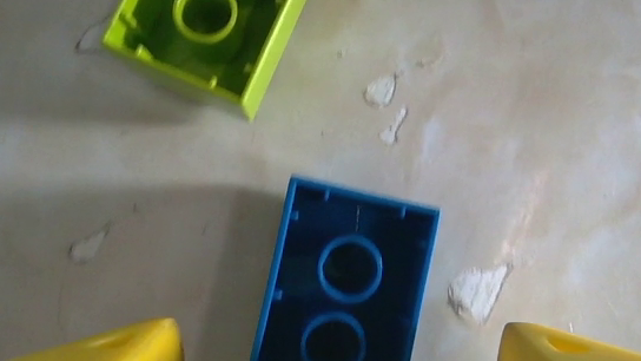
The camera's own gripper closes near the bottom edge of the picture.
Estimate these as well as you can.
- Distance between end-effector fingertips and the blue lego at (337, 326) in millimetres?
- ~4 mm
